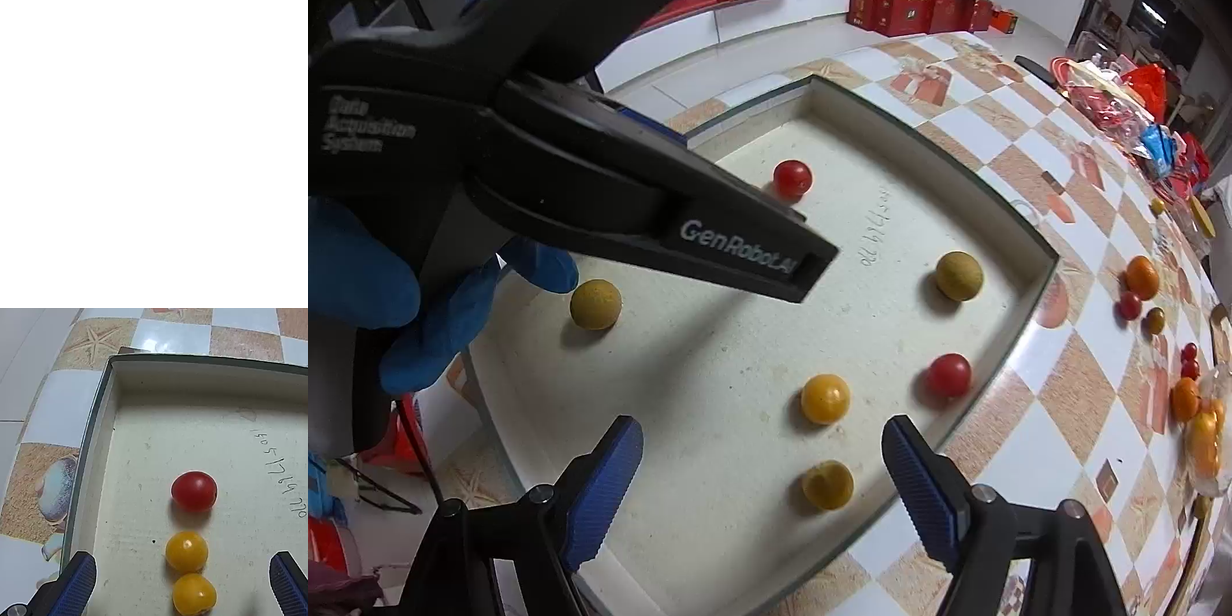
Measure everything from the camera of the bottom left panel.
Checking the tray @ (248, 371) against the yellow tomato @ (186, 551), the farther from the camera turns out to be the tray.
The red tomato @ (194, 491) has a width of 0.9 inches.
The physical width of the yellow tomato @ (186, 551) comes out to 0.9 inches.
